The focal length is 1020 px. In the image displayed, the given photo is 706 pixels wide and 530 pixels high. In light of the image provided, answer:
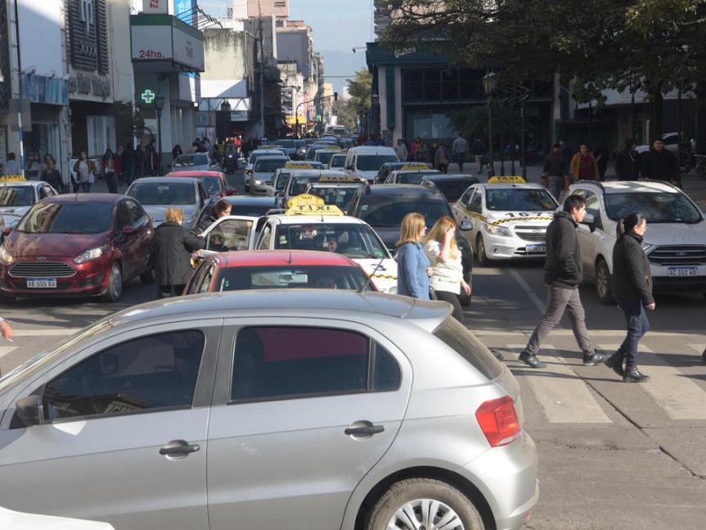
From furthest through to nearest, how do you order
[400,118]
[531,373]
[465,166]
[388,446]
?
[400,118], [465,166], [531,373], [388,446]

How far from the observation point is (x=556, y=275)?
10699mm

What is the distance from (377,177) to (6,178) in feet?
35.2

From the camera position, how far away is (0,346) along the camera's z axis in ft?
42.2

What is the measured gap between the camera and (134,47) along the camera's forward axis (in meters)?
53.0

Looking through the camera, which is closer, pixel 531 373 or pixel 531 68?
pixel 531 373

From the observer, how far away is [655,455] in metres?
7.98

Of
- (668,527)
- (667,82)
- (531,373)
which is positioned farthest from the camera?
(667,82)

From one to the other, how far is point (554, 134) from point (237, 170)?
2016 cm

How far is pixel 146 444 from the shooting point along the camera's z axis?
5.08m

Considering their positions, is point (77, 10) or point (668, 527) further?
point (77, 10)

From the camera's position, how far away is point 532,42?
65.2 feet

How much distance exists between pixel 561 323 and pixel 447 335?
29.3 feet

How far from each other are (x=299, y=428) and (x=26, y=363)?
5.89 feet

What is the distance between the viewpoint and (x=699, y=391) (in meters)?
9.99

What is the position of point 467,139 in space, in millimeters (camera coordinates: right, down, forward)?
(6703, -7325, 59612)

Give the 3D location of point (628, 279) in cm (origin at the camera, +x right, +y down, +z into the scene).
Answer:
(274, 15, 1008)

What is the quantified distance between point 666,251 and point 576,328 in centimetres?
447

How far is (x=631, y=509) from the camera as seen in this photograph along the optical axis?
6.74 m

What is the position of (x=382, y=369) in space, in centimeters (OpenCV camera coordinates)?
(15, 54, 530)

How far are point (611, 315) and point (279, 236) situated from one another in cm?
514

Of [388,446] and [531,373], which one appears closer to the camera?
[388,446]

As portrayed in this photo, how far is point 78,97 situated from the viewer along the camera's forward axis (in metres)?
44.4
